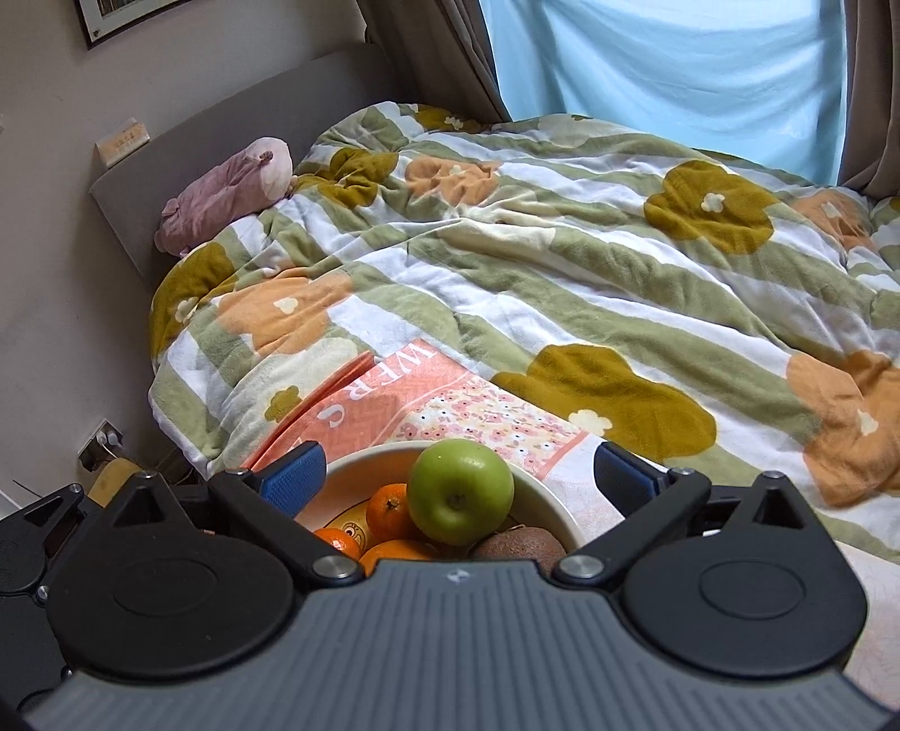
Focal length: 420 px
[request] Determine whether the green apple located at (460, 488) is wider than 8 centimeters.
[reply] No.
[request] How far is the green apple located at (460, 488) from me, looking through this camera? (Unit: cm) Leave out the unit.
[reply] 18.3
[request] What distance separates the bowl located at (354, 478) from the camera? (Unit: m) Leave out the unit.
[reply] 0.244
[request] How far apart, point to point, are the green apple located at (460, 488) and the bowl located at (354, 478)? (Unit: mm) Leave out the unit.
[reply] 90
